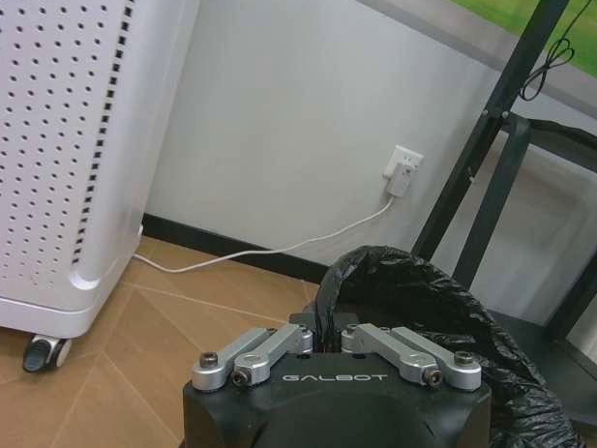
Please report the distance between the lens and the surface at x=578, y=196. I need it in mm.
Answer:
1124 mm.
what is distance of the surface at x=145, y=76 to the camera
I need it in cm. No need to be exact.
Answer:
43 cm.
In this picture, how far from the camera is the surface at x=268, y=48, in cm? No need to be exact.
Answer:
87 cm.
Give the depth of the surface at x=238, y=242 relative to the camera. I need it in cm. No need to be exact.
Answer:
102 cm.
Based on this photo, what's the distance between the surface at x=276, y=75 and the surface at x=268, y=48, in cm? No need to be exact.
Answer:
6 cm.
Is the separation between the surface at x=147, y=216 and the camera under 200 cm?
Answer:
Yes.
